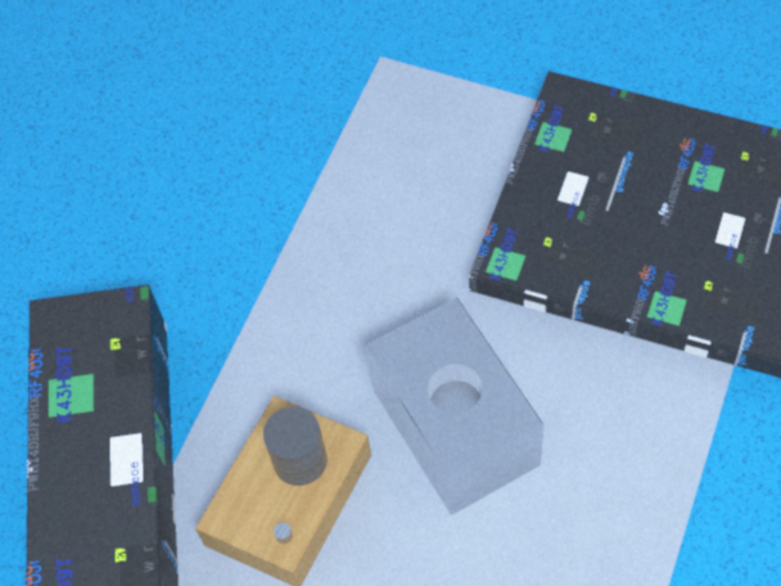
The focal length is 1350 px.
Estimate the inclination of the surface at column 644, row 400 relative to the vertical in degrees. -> roughly 90°
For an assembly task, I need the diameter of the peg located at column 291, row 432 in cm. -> roughly 2 centimeters
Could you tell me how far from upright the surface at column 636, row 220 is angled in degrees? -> roughly 90°
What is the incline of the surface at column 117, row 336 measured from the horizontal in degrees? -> roughly 0°
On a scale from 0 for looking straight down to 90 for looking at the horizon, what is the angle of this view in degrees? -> roughly 31°
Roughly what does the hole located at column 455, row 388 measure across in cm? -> roughly 2 centimeters
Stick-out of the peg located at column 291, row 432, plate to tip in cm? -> roughly 3 centimeters
